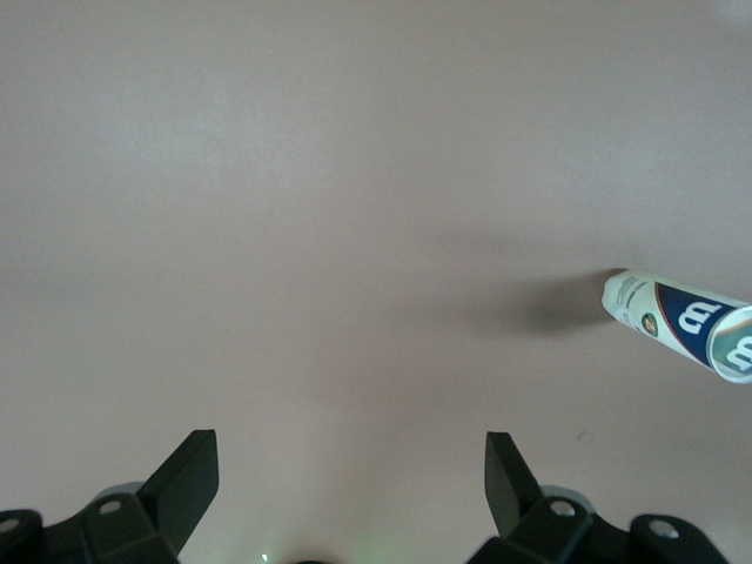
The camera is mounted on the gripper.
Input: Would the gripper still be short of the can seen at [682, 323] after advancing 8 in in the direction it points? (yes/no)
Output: Yes
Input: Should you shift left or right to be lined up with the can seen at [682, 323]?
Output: Right
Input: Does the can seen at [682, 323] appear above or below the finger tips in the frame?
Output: Above
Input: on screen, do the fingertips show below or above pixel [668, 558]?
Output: Above
